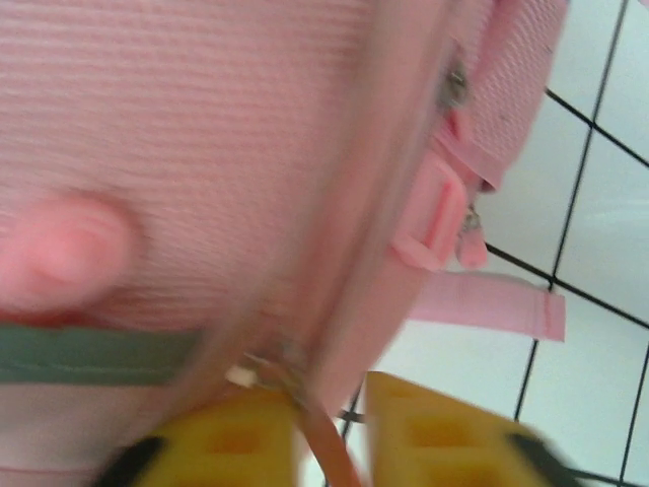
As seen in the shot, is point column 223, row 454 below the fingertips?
Yes.
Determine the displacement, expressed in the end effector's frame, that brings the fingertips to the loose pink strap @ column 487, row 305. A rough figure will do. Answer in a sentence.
In the tool frame, the offset from the fingertips to the loose pink strap @ column 487, row 305 is 8 cm to the right, 5 cm down and 11 cm forward.
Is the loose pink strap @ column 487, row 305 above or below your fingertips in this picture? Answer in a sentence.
In the picture, the loose pink strap @ column 487, row 305 is above the fingertips.
